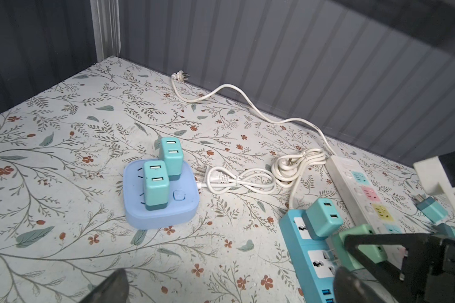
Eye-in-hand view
Q1. In the camera view, which side of the plug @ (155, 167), right or left, faces away from the gripper? Format: JSON
A1. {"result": "left"}

Q2. Which edge should a side-to-side scan start from, left or right, if the plug is meant to come after the white power strip @ (368, 210)? Format: JSON
A2. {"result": "right"}

Q3. If a background remover erased everything farther away than the nearer of the white power strip @ (368, 210) and the plug, would the white power strip @ (368, 210) be erased? Format: JSON
A3. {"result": "yes"}

Q4. If I flick the white power strip @ (368, 210) sideways toward whichever left-or-right border of the image is farthest, does it go left or right? Format: JSON
A4. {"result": "left"}

Q5. In a depth map coloured red for near and blue for far, would the plug be bluer than the white power strip @ (368, 210)? Format: JSON
A5. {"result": "no"}

